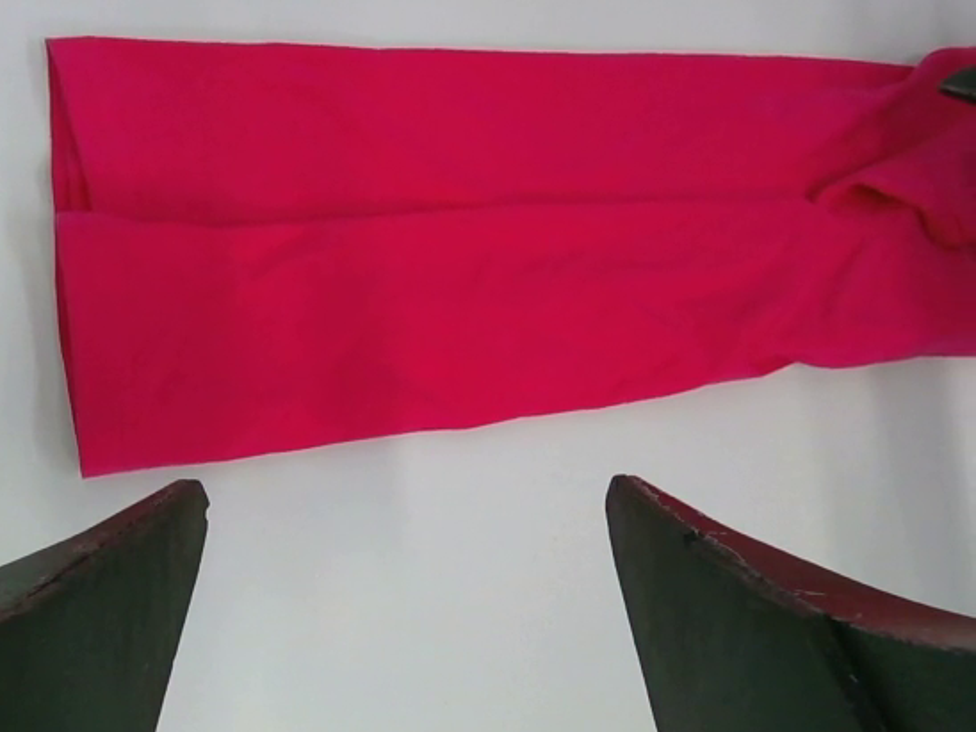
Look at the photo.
The left/right gap between the gripper fingers and the cloth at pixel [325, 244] measures 3.8 centimetres left.
